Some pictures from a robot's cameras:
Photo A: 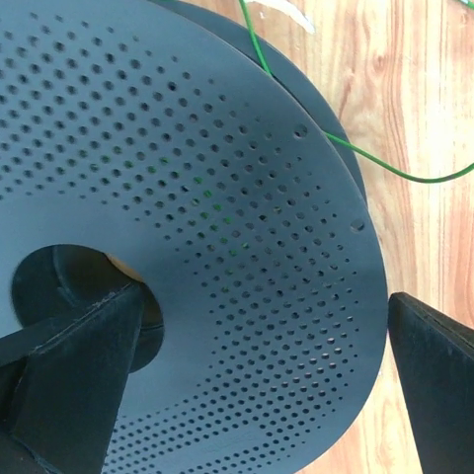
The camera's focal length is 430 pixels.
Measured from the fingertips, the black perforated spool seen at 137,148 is 2.5 inches away.
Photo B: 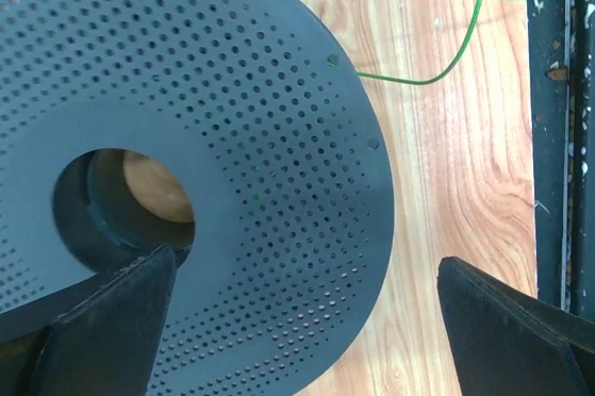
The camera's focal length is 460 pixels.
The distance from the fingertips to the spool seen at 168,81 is 2.9 inches.
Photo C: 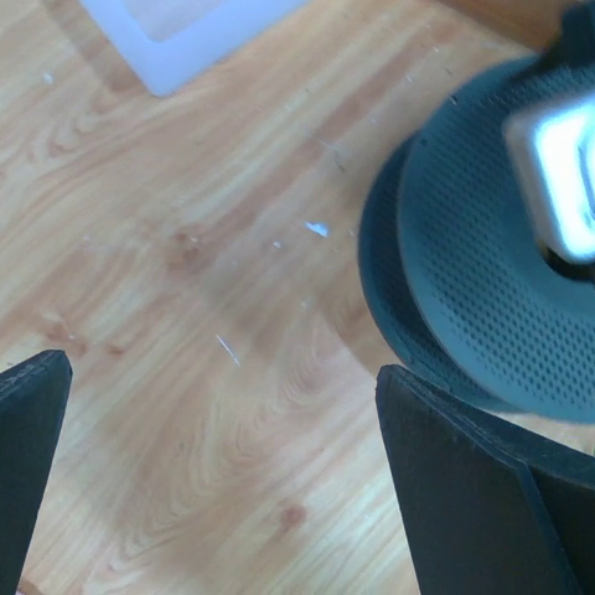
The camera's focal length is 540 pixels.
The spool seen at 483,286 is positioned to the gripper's right.
